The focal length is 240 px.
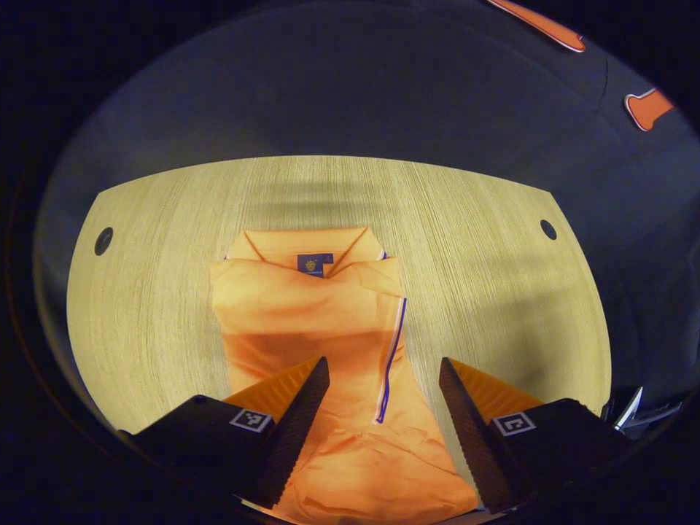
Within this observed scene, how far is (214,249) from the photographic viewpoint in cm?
27.3

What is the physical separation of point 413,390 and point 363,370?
0.064 meters

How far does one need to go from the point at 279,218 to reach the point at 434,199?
0.764 feet

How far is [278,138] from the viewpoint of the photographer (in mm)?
293

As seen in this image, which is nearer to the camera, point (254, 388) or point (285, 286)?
point (254, 388)

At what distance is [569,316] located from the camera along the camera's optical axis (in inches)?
10.32

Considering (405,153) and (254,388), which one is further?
(405,153)

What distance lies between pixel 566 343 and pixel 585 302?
0.136 metres

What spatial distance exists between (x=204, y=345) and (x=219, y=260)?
4.73 inches

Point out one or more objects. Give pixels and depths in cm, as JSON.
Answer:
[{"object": "shirt", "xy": [313, 321], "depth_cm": 22.9}]

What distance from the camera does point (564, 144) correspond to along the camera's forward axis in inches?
9.21

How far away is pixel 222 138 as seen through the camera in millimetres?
268

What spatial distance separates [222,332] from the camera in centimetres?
21.7

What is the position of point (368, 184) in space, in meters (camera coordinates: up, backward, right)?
(0.138, -0.343, 0.026)

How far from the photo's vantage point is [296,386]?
0.109 metres

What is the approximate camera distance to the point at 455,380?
0.104 m

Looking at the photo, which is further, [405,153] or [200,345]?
[405,153]

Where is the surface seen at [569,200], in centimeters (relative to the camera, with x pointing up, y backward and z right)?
(19.8, -39.4, 57.2)
